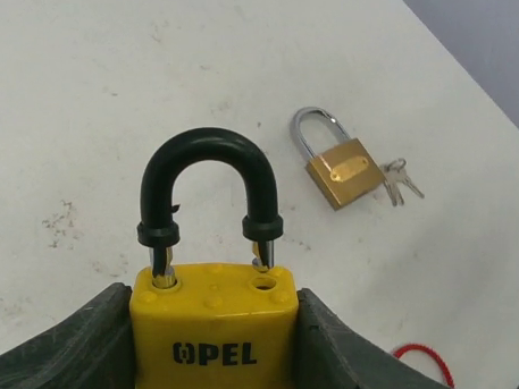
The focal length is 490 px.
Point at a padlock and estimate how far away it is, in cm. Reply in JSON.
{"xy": [345, 172], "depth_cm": 44.9}
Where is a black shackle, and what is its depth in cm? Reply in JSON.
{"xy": [202, 144], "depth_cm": 11.2}
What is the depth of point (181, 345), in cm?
12.4
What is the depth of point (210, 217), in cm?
40.0
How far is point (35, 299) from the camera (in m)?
0.329
